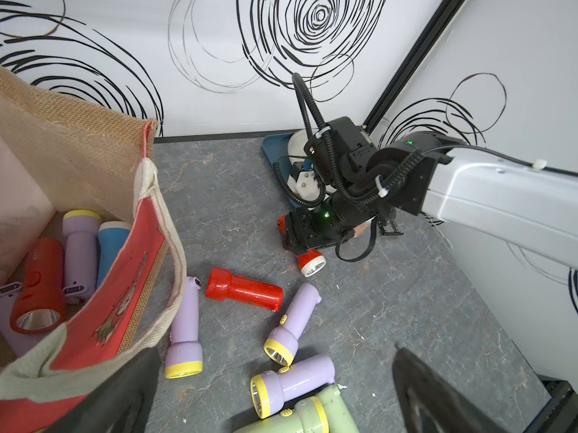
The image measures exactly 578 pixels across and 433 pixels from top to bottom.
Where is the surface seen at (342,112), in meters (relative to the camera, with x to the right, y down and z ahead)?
(0.155, -0.288, 0.730)

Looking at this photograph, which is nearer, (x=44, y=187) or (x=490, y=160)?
(x=490, y=160)

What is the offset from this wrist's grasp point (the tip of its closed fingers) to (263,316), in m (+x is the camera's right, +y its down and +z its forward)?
(-0.037, 0.102, 0.300)

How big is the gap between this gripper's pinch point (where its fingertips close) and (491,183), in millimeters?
213

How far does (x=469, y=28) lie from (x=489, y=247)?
0.465 metres

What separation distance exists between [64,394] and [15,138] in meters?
0.264

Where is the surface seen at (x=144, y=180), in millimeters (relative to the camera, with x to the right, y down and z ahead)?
(-117, -27, 189)

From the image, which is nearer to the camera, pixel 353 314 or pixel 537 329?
pixel 353 314

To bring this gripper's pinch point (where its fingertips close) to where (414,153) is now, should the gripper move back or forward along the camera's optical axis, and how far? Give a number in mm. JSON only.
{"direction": "forward", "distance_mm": 132}

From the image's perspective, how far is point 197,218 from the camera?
1.448ft

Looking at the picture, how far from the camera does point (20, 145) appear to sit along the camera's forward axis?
25.0cm

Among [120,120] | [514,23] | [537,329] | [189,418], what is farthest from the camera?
[537,329]

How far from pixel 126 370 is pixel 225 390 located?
1.026 feet

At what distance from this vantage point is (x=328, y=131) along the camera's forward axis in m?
0.305

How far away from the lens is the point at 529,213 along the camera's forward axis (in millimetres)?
195

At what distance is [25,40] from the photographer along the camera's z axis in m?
0.335

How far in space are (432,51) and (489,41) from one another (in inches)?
4.83

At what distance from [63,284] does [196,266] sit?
170mm

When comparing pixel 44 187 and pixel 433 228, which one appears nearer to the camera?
pixel 44 187

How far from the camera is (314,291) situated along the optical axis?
0.411m

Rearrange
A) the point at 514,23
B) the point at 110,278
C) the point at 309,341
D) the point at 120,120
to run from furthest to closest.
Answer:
the point at 514,23 → the point at 309,341 → the point at 120,120 → the point at 110,278

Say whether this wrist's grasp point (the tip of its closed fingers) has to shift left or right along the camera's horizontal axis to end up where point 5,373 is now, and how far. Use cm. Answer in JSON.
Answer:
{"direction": "left", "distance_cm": 13.2}

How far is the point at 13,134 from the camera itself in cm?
23.7

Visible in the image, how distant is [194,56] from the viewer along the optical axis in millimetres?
449

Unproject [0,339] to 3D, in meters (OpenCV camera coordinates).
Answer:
(-0.348, 0.139, 0.270)

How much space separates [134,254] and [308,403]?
0.939 ft

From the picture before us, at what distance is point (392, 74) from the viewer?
69.1cm
